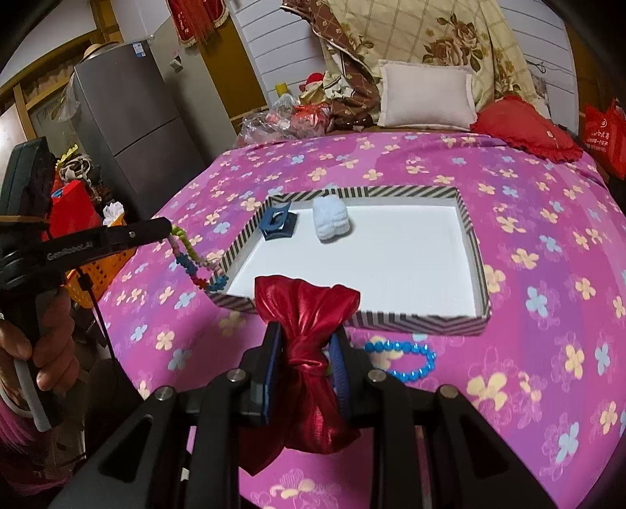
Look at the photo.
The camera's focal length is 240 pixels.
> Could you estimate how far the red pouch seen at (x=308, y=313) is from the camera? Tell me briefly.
Around 11.9 centimetres.
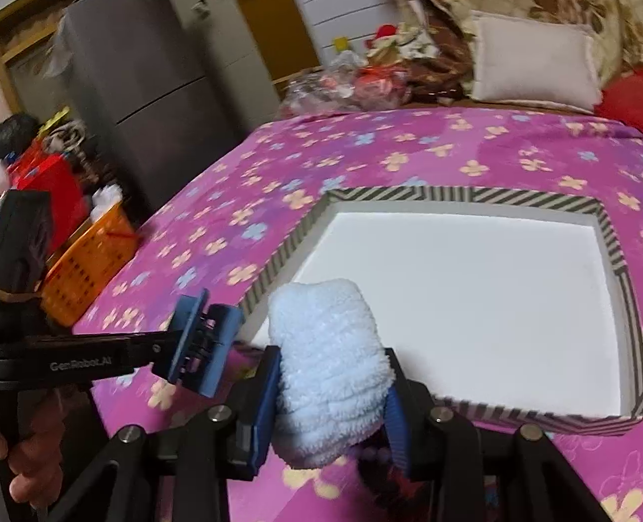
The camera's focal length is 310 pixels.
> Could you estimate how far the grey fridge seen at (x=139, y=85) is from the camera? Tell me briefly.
Around 101.1 centimetres.
